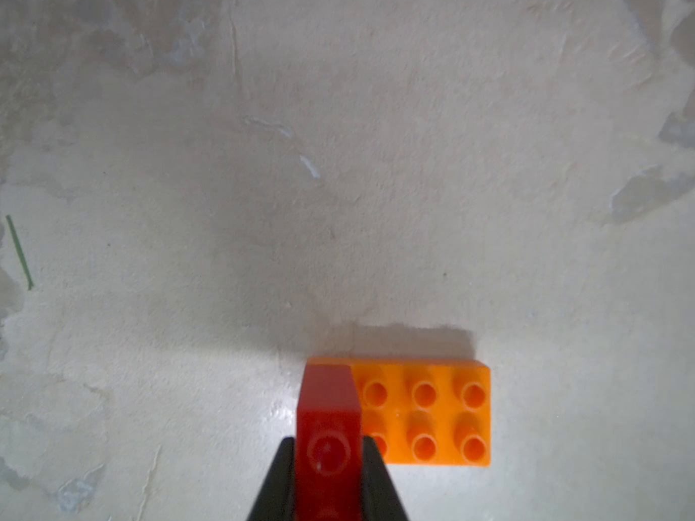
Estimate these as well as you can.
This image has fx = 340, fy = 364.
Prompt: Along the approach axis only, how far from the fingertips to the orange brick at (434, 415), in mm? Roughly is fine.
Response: 22 mm

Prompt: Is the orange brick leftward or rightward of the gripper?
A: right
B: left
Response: A

